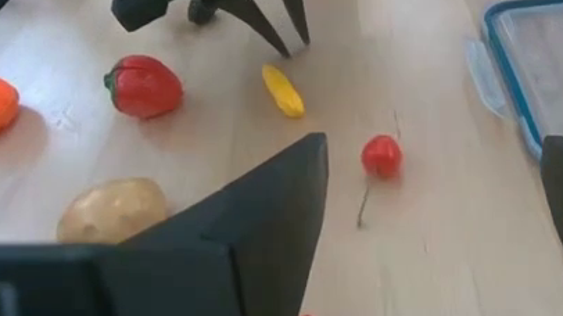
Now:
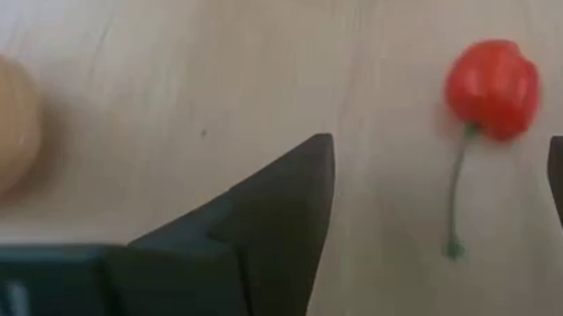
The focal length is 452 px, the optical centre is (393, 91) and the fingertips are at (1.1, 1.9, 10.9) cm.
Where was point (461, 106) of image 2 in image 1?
[369, 162]
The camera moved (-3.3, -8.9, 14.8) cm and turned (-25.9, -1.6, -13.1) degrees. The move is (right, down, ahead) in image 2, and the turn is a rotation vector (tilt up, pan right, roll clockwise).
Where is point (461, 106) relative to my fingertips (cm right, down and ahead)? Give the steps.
In image 1: (369, 162)
Lens distortion: small
Without the rotation = (369, 162) rotated by (25.9, 1.6, 13.1) degrees = (389, -51)
Disparity in y = -51 - 106 = -157 px
Pixels from centre = -51 - 91 = -142 px
Depth = (focal length · move down - pixels from centre · move ahead) / disparity = (452 · (-8.9) - (-142) · 14.8) / (-157) = (-4022.8 - (-2101.6)) / (-157) = -1921.2 / (-157) = 12.2 cm
Right of the camera = (x - centre x) · depth / focal length = (461 - 393) · 12.2 / 452 = 1.8 cm
Down from the camera = (y - centre y) · depth / focal length = (106 - 91) · 12.2 / 452 = 0.4 cm
From the fingertips = (right, down, depth) - fingertips = (1.8, 0.4, 12.2) - (1.1, 1.9, 10.9) = (0.7, -1.5, 1.3) cm
Between the fingers? no
